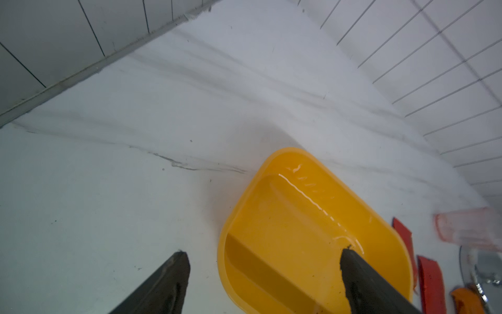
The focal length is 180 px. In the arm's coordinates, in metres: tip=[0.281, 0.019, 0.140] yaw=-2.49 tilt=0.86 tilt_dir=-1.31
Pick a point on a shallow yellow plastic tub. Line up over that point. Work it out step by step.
Shallow yellow plastic tub: at (298, 216)
Going straight down, the gripper lands at: (209, 234)
Offset right in the picture ≈ 0.126 m
Offset up in the picture ≈ 0.018 m
Picture right, in the arm's axes = (cos(yaw), sin(yaw)) = (cos(-2.49), sin(-2.49)) = (-0.795, -0.606)
Picture up, in the arm's axes = (-sin(yaw), cos(yaw)) = (0.606, -0.795)
Move = offset right × picture right + offset up × picture up = 0.126 × (-0.795, -0.606) + 0.018 × (0.606, -0.795) = (-0.089, -0.091) m
New position = tip + move = (0.281, 0.019) + (-0.089, -0.091) = (0.192, -0.072) m
Length of the move = √((-0.089)² + (-0.091)²) = 0.127 m
Lined up to begin with (within 0.02 m)? 0.127 ≥ 0.02, so no
